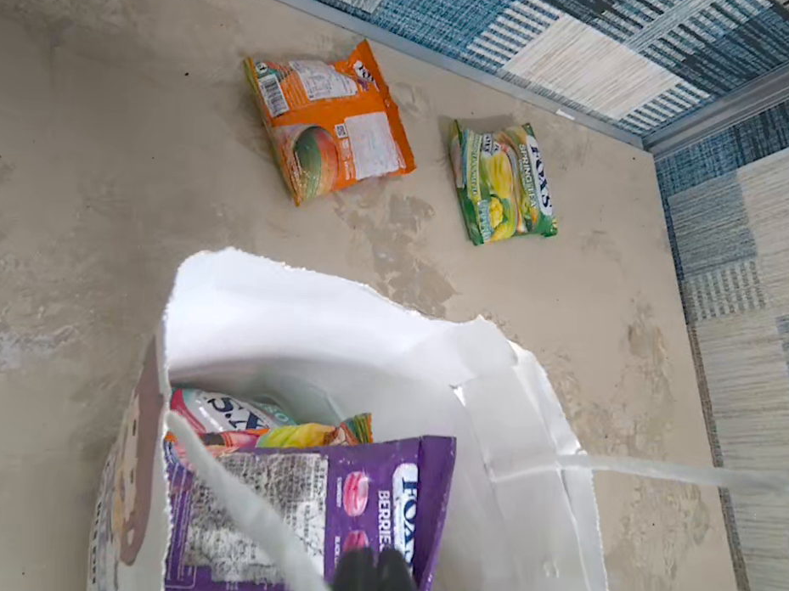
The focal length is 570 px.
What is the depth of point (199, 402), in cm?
26.7
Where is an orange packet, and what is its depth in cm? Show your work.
Location: (331, 118)
Edges: (312, 61), (352, 183)
Apparent span = √((352 − 312)² + (183 − 61)²) = 128 px
Actual span ≈ 11.7 cm
Distance = focal length × actual span / apparent span = 570 × 11.7 / 128 = 52.1 cm
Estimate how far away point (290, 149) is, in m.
0.518
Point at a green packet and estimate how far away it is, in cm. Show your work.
Location: (501, 182)
Edges: (490, 133), (513, 236)
Apparent span = √((513 − 490)² + (236 − 133)²) = 106 px
Actual span ≈ 11.6 cm
Distance = focal length × actual span / apparent span = 570 × 11.6 / 106 = 62.4 cm
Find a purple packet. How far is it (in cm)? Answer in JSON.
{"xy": [354, 497], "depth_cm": 24.9}
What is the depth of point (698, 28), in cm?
72.8
